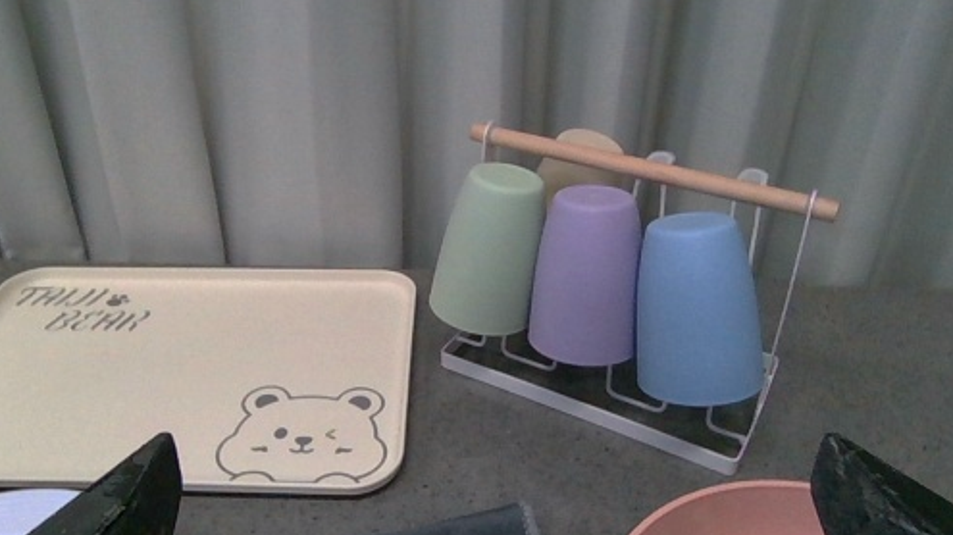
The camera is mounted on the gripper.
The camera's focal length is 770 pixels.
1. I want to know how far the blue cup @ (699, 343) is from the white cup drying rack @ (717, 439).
About 10.7 centimeters.
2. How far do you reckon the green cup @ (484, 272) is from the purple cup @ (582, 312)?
About 7.4 centimeters.
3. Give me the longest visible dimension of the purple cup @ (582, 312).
About 11.8 centimeters.
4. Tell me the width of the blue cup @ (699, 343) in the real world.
About 7.0 centimeters.
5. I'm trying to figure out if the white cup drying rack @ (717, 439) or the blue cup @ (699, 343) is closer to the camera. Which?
The blue cup.
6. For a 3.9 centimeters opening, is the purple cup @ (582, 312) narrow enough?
No.
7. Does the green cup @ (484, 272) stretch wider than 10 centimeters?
No.
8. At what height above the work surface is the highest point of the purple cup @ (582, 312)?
About 16.6 centimeters.
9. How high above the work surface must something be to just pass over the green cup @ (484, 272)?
About 16.4 centimeters.
